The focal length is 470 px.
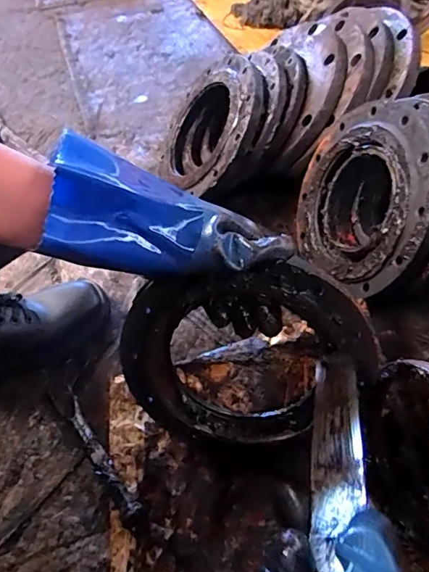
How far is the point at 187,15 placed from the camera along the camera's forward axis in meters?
1.252

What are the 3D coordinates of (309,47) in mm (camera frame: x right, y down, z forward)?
(142, -355, 710)

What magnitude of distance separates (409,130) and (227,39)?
771 mm

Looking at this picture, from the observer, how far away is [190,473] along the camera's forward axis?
500 mm

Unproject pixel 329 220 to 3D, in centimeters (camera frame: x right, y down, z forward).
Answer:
(15.5, -8.8, 63.6)

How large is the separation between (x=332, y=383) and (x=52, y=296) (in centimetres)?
39.4

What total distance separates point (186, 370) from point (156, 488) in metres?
0.132

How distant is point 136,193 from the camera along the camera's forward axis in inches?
13.57

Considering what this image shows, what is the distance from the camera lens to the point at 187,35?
1187mm

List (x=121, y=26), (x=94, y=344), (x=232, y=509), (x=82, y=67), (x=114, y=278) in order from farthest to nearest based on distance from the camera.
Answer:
(x=121, y=26), (x=82, y=67), (x=114, y=278), (x=94, y=344), (x=232, y=509)

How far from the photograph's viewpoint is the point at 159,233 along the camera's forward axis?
14.08 inches

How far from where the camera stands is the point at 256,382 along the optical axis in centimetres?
54.2

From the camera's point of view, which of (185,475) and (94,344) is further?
(94,344)

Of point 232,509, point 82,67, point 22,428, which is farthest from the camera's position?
point 82,67

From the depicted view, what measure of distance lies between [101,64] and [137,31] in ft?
0.542

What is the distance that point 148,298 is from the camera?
435 millimetres

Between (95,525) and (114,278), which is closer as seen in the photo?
(95,525)

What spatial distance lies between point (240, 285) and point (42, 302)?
0.320 meters

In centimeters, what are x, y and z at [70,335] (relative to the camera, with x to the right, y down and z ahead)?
(-18.4, 6.3, 60.6)

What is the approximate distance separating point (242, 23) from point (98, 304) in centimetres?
87.1

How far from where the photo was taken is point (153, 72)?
42.09 inches

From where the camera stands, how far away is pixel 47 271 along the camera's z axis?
0.715 meters
